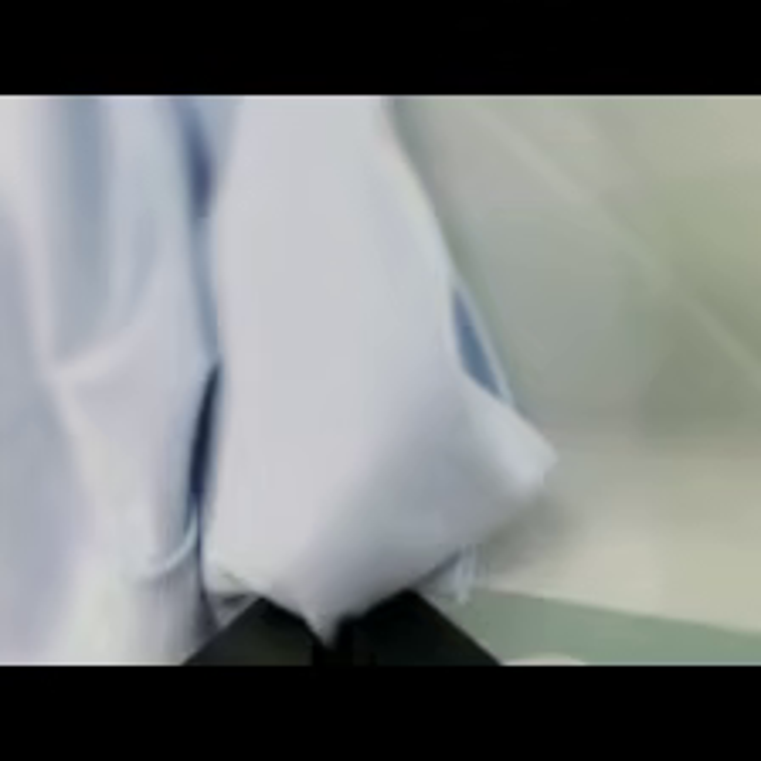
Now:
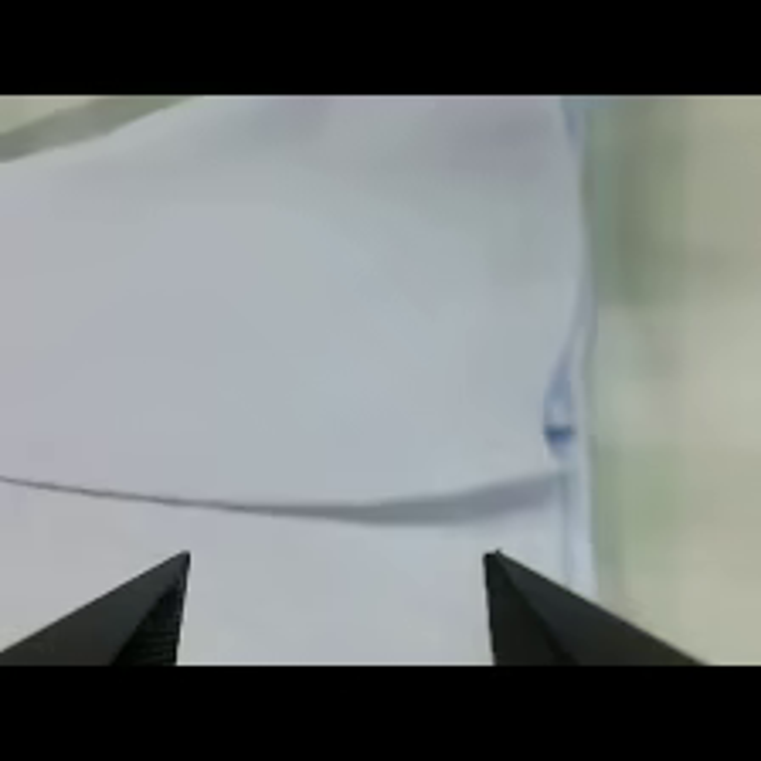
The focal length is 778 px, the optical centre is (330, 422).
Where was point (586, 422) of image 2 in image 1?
out of view
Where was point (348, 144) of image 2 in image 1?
out of view
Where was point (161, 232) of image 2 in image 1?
out of view
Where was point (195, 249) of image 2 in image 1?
out of view
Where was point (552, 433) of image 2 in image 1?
out of view
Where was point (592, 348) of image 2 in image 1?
out of view
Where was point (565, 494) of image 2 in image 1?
out of view
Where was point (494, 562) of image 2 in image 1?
on the gripper
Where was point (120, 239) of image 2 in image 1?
out of view
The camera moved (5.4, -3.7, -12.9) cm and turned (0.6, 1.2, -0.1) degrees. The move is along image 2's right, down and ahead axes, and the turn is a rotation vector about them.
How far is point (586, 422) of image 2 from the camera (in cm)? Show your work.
Match in image 1: out of view, so can't triangulate
Depth by eye ≈ 21.7 cm
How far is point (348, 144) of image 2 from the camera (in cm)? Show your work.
Match in image 1: out of view, so can't triangulate
Depth by eye ≈ 22.8 cm
